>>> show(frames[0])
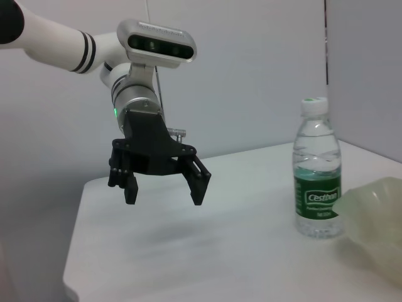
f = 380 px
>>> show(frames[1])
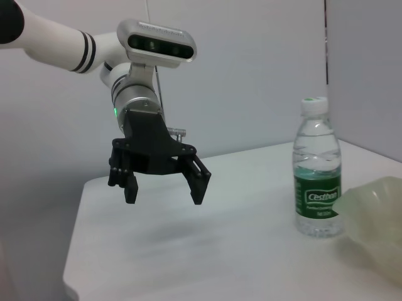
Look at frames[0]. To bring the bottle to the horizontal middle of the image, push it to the left.
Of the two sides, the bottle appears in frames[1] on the right.
